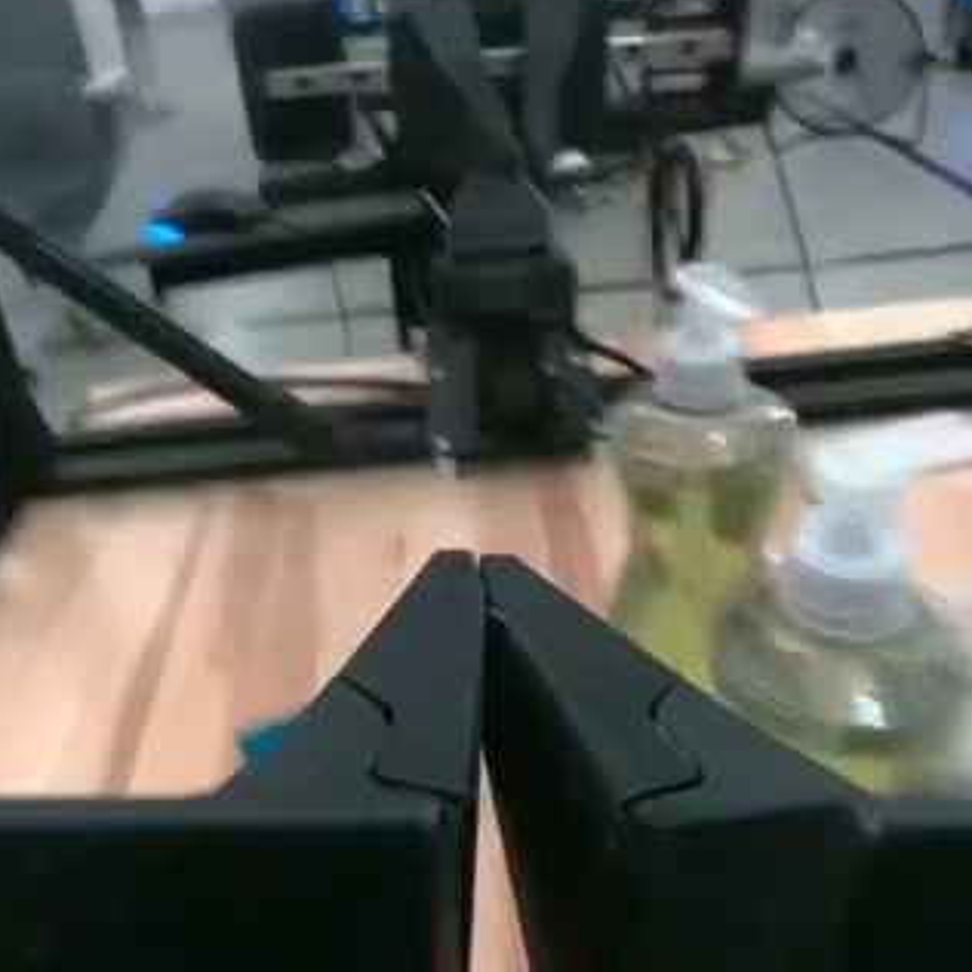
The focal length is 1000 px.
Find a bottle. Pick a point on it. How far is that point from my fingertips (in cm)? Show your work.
Where the fingertips would meet: at (474, 595), depth ≈ 10.9 cm
Bottle: at (699, 432), depth ≈ 32.7 cm
Forward = object depth - fingertip depth = 32.7 - 10.9 = 21.8 cm
Right of the fingertips ≈ 9.5 cm
Down from the fingertips ≈ -1.6 cm
Straight-line distance = √(forward² + right² + down²) = √(21.8² + 9.5² + (-1.6)²) = 23.8 cm
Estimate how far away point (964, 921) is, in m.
0.04
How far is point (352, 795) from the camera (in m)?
0.06
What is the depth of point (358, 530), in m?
0.66
